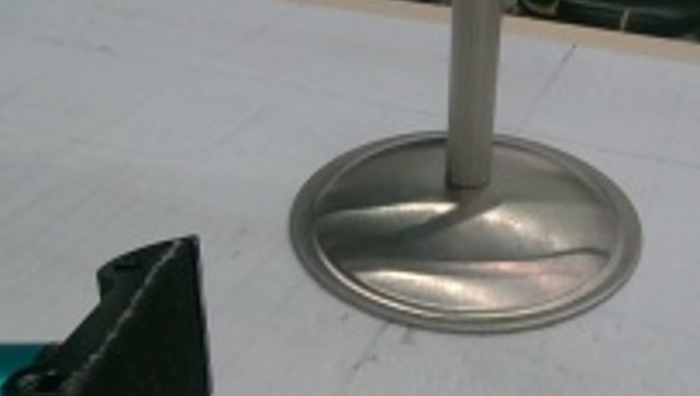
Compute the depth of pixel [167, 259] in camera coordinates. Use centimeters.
9.2 centimeters, roughly.
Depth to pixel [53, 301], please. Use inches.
It's about 11.1 inches away.
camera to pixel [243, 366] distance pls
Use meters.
0.250 meters or so.
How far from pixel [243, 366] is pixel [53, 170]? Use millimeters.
I'd say 172 millimeters.
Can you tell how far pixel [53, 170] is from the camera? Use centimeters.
That's 36.6 centimeters.
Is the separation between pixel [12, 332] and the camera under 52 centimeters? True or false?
true
